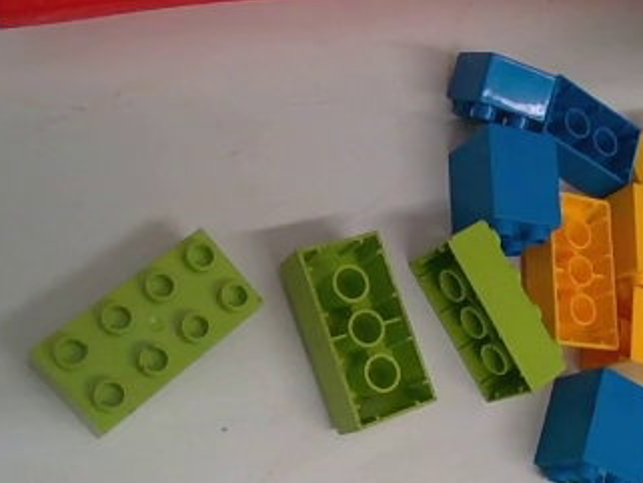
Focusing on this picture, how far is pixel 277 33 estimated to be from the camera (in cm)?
31.5

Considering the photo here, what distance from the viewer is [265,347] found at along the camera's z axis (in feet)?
0.899

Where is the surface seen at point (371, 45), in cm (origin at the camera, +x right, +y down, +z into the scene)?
(2.1, -7.8, 32.9)

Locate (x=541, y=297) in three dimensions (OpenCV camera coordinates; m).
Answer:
(0.087, 0.022, 0.302)

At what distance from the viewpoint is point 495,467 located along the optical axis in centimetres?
29.1

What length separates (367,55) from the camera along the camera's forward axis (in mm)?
327

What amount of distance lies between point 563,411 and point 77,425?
175 mm

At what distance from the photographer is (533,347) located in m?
0.276

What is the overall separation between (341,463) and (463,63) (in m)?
0.166

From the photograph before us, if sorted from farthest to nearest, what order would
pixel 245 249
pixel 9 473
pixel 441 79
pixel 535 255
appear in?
pixel 441 79 > pixel 535 255 > pixel 245 249 > pixel 9 473

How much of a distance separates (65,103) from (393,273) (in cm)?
12.5

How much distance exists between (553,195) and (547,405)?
0.085 m

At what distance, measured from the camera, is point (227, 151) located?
0.292m

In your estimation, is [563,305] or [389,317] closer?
[389,317]

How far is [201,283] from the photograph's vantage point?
0.832ft

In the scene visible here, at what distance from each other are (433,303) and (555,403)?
0.212 ft

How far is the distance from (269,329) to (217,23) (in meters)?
0.115

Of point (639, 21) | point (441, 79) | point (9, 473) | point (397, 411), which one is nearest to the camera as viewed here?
point (9, 473)

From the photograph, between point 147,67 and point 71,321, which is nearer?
point 71,321

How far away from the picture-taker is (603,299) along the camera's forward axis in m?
0.306

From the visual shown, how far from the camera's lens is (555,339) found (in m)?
0.289

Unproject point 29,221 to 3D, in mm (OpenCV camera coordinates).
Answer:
(-89, -5, 261)

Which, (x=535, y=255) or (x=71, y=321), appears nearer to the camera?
(x=71, y=321)
